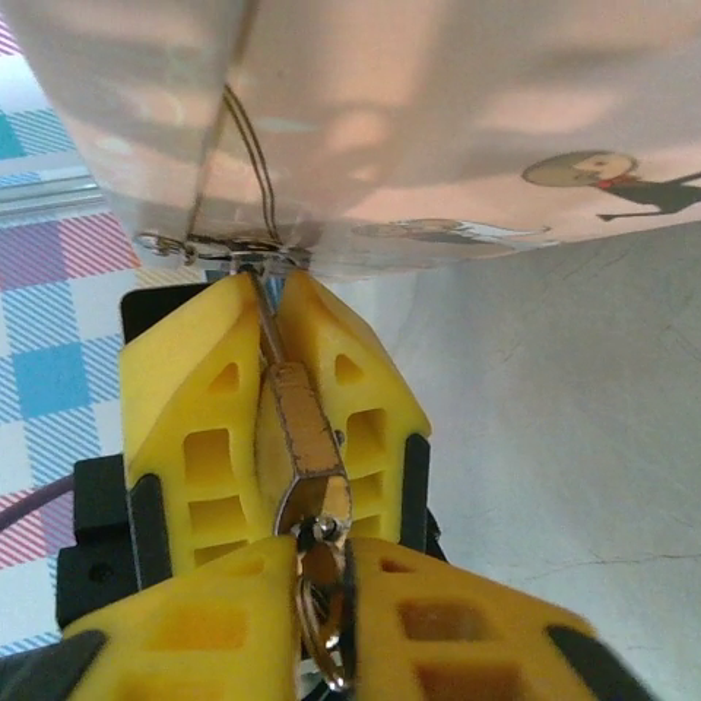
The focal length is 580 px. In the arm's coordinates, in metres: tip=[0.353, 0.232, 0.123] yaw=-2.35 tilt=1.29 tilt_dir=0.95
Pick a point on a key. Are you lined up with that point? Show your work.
Key: at (324, 643)
Where the gripper would land, going straight down: right of the picture
Error right in the picture ≈ 0.013 m, after correcting for the viewing angle (in raw pixels, the point is left of the landing spot)
Error up in the picture ≈ 0.001 m
Picture right, in the arm's axes = (cos(yaw), sin(yaw)) = (cos(-2.35), sin(-2.35)) = (-0.703, -0.711)
Picture up, in the arm's axes = (-sin(yaw), cos(yaw)) = (0.711, -0.703)
Move = error right × picture right + error up × picture up = 0.013 × (-0.703, -0.711) + 0.001 × (0.711, -0.703) = (-0.008, -0.010) m
Target = tip + move = (0.353, 0.232) + (-0.008, -0.010) = (0.345, 0.222) m
Length of the move = √((-0.008)² + (-0.010)²) = 0.013 m
Lined up (within 0.02 m)? 0.013 < 0.02, so yes
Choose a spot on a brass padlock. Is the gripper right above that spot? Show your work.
Brass padlock: at (304, 438)
Where the gripper would land, going straight down: right of the picture
Error right in the picture ≈ -0.010 m
Error up in the picture ≈ 0.020 m
Picture right, in the arm's axes = (cos(yaw), sin(yaw)) = (cos(-2.35), sin(-2.35)) = (-0.703, -0.711)
Picture up, in the arm's axes = (-sin(yaw), cos(yaw)) = (0.711, -0.703)
Move = error right × picture right + error up × picture up = -0.010 × (-0.703, -0.711) + 0.020 × (0.711, -0.703) = (0.021, -0.007) m
Target = tip + move = (0.353, 0.232) + (0.021, -0.007) = (0.374, 0.225) m
Length of the move = √(0.021² + (-0.007)²) = 0.022 m
Lined up (within 0.02 m)? 0.022 ≥ 0.02, so no
